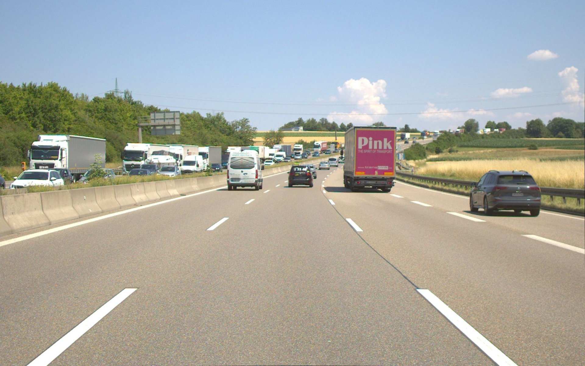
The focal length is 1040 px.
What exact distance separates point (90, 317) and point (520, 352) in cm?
428

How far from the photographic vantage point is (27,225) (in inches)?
916

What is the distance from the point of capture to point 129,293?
40.4ft

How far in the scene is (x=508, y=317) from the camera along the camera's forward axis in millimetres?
10611

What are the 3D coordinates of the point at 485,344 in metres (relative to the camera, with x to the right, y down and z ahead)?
(1.70, 1.43, 9.07)

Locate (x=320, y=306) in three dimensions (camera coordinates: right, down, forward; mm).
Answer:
(325, 1361, 11249)

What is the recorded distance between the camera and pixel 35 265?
15578 mm

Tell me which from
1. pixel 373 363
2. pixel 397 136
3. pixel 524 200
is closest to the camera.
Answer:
pixel 373 363

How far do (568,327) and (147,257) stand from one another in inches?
337

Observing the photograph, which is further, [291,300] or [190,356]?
[291,300]

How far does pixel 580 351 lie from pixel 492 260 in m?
8.43

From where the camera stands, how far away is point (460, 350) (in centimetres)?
863

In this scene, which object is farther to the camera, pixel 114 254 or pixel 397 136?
pixel 397 136

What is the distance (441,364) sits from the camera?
8011 mm

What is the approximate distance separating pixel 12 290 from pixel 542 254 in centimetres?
984

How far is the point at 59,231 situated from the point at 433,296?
13030 mm

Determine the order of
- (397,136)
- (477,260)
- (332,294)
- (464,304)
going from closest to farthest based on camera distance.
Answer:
(464,304)
(332,294)
(477,260)
(397,136)

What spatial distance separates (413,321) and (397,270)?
16.7 feet

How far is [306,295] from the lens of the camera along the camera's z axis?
40.3 ft

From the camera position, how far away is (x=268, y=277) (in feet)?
46.7

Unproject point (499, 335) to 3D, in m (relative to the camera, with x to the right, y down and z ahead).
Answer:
(1.90, 1.41, 9.48)

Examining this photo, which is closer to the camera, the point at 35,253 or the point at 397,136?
the point at 35,253

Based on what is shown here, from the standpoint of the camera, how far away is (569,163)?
188 feet
